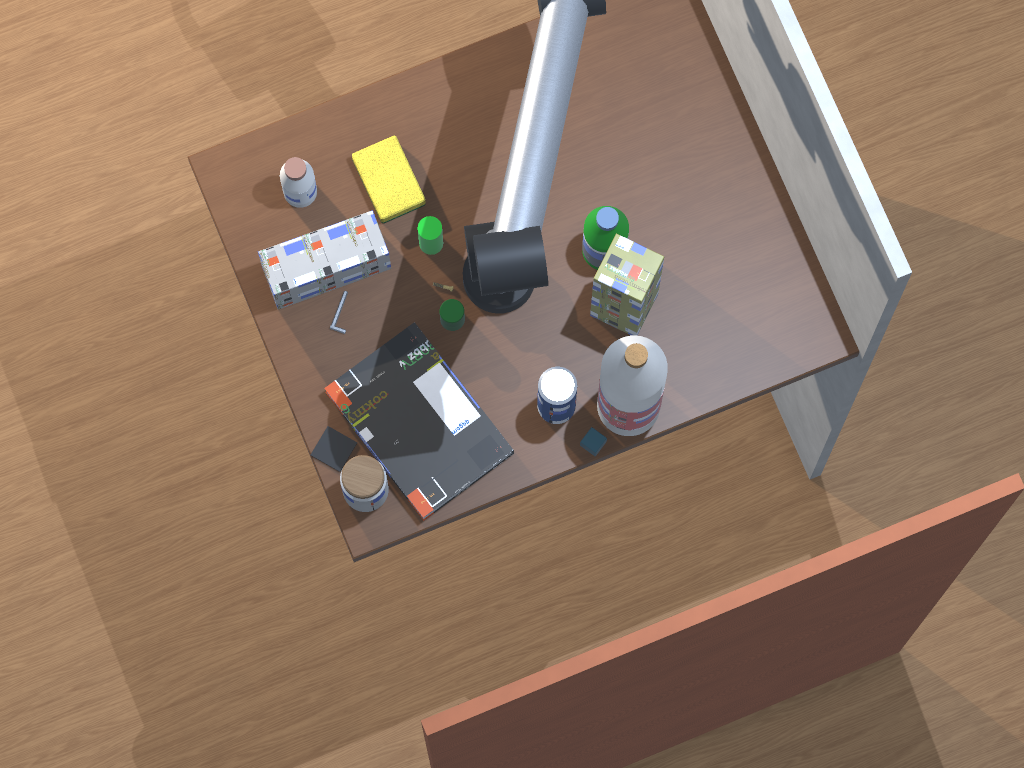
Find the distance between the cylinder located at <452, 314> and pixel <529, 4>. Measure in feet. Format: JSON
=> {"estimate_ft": 4.0}
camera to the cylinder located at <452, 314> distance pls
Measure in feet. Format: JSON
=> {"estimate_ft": 15.6}
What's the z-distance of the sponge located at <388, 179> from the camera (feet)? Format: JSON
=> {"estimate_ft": 15.9}
